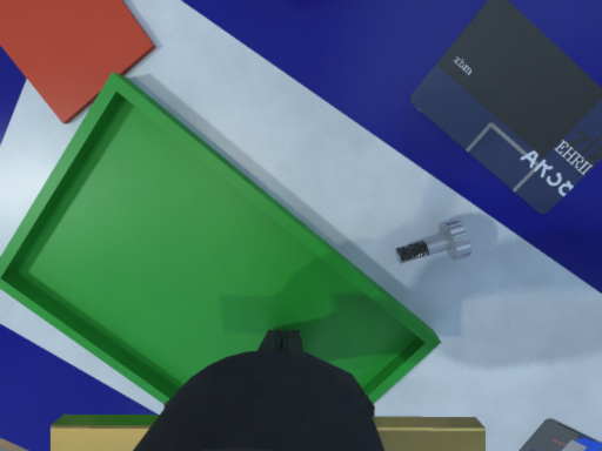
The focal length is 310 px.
How far is the tile located at [71, 47] from the spot at [523, 224]? [cm] Just the number. 22.7
How far away does the card located at [516, 105] sit from the point where this was shot? [cm] Just the number. 13.8
Distance of the tile located at [71, 47] from the lens? [cm] Just the number. 14.1
